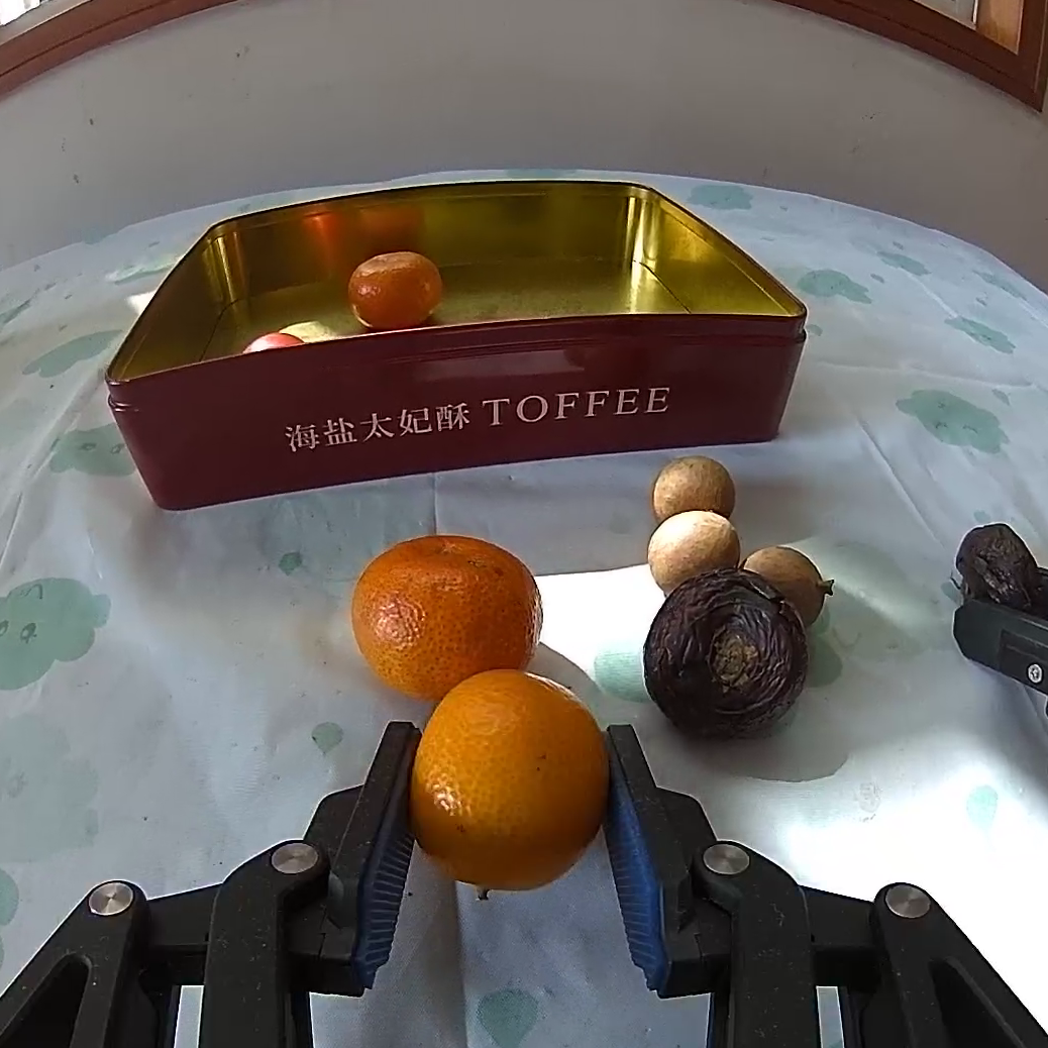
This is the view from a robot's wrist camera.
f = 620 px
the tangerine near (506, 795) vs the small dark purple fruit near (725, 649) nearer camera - the tangerine
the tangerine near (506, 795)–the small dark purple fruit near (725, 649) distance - 2.5 inches
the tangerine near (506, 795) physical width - 1.3 inches
